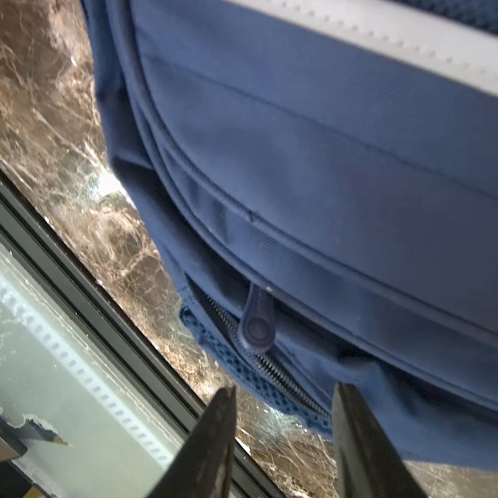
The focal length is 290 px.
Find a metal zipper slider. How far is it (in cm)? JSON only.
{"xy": [256, 329], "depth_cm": 11.0}
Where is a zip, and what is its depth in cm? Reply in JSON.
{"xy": [279, 375], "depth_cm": 13.4}
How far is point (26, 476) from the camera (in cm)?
52.5
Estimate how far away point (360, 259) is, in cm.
9.3
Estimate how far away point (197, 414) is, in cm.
26.5
